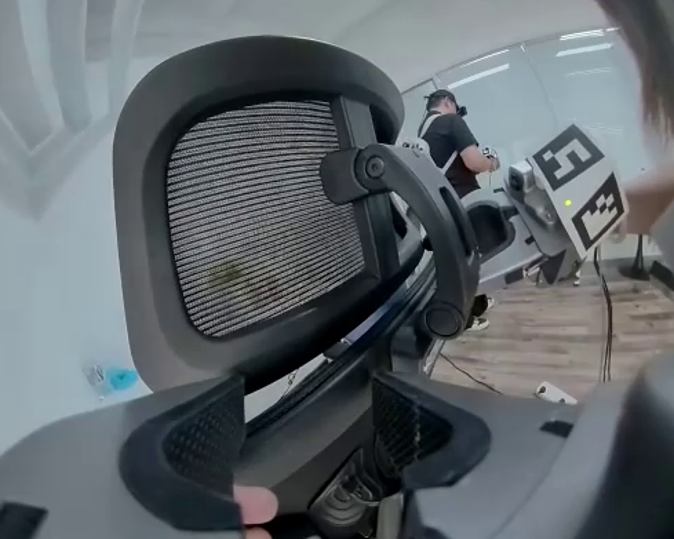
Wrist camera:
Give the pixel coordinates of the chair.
261,224
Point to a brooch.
This image doesn't seem to have a brooch in it.
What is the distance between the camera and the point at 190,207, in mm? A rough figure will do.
Depth: 82 millimeters.
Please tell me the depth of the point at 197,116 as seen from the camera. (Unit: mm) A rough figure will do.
Roughly 73 millimeters.
